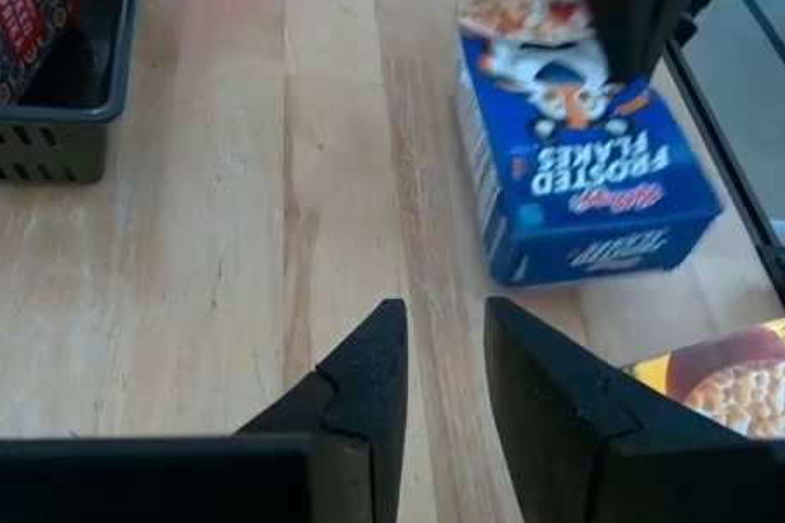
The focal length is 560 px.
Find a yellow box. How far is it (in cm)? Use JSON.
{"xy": [745, 377], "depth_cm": 17.9}
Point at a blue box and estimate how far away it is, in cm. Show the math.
Pixel: (596, 197)
Opposite edges: (468, 156), (671, 114)
Span in pixels = sqrt((671 - 468)^2 + (156 - 114)^2) = 207 px
Physical span ≈ 7.8 cm
Depth = focal length * physical span / span in pixels = 560 * 7.8 / 207 = 21.1 cm
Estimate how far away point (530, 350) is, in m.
0.081
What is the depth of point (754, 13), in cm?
220.5
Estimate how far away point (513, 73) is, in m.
0.227
